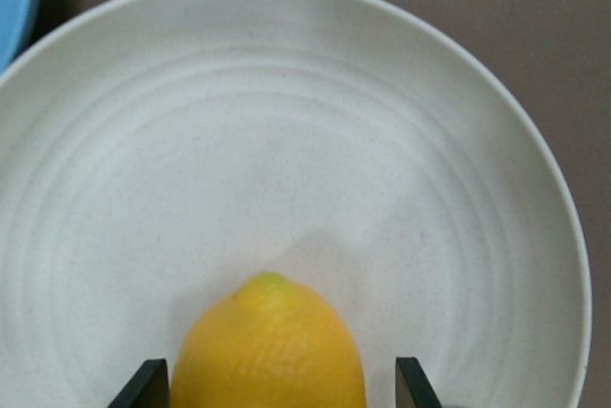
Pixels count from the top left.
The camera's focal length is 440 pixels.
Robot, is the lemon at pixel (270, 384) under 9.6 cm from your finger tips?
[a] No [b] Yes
b
